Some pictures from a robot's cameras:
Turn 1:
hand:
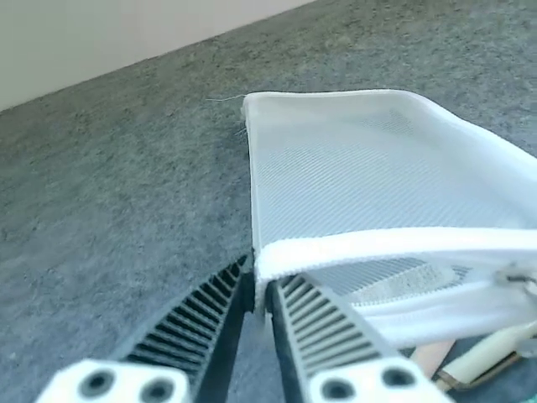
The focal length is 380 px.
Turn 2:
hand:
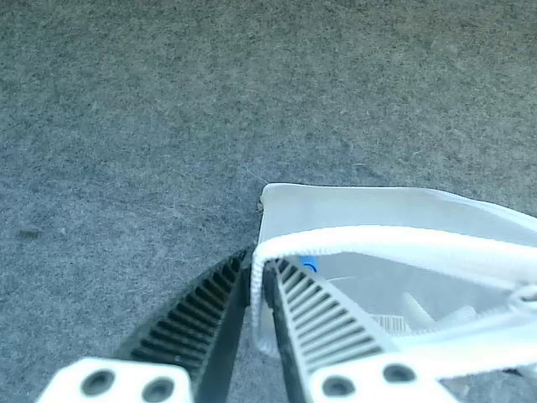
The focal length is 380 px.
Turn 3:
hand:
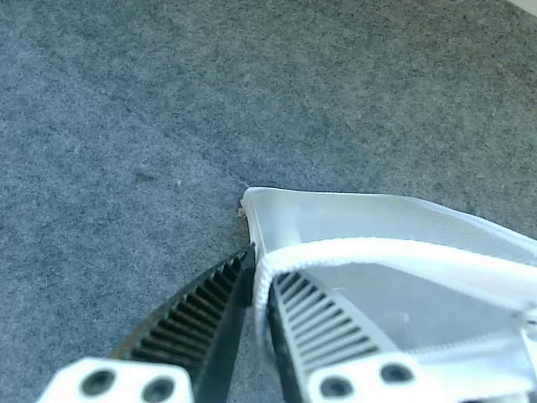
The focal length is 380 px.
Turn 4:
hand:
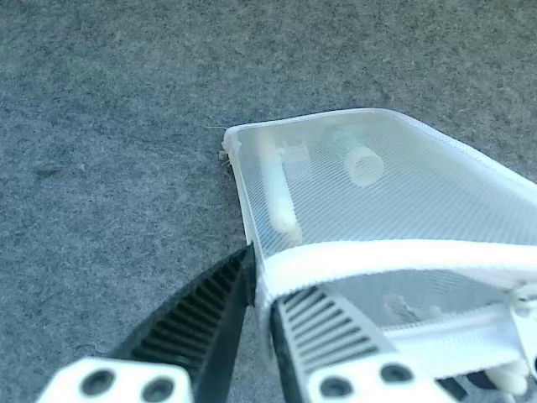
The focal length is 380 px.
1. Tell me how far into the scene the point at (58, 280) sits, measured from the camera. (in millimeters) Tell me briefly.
About 270 millimeters.
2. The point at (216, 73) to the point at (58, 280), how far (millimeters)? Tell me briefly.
The distance is about 192 millimeters.
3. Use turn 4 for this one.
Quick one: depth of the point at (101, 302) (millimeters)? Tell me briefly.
That's 269 millimeters.
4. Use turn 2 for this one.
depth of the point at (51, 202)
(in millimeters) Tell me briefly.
The camera is 269 millimeters from the point at (51, 202).
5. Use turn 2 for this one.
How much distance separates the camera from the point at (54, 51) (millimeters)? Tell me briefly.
Somewhere near 283 millimeters.
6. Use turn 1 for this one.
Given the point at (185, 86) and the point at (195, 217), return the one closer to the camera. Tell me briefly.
It looks like the point at (195, 217) is nearer.
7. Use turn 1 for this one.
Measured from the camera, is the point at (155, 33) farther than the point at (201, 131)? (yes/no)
yes
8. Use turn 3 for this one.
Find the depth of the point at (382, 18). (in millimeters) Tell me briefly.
Approximately 428 millimeters.
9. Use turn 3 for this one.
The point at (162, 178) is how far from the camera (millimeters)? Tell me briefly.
The camera is 359 millimeters from the point at (162, 178).
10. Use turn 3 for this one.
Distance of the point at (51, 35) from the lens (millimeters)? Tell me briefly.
Depth: 393 millimeters.
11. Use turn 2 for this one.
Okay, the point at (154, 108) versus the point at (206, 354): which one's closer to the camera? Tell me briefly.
It looks like the point at (206, 354) is nearer.
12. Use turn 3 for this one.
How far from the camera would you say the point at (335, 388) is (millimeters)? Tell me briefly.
The point at (335, 388) sits about 74 millimeters away.
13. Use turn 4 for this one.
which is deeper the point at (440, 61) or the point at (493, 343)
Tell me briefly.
The point at (440, 61) is the more distant one.
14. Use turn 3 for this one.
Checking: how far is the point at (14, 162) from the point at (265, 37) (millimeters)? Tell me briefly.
Estimated: 279 millimeters.
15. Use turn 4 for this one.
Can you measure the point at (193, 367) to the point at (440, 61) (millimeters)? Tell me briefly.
roughly 315 millimeters
